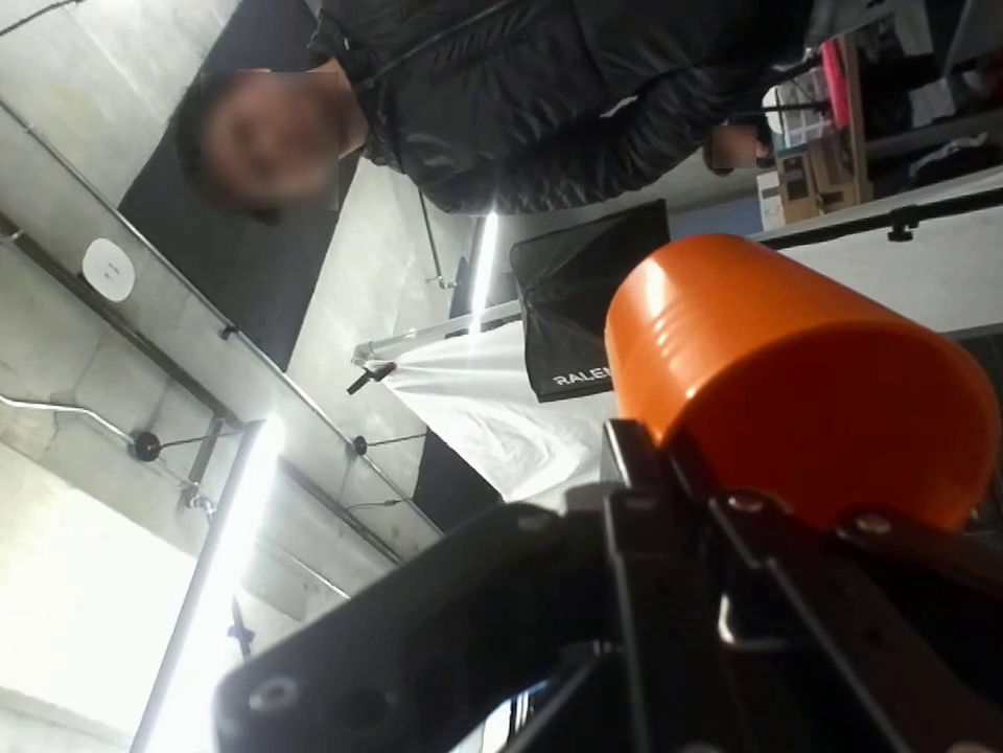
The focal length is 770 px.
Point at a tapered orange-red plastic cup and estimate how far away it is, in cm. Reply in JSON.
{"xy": [884, 440], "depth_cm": 17.1}
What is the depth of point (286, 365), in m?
3.61
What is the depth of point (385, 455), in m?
4.20
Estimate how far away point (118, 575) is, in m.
2.53
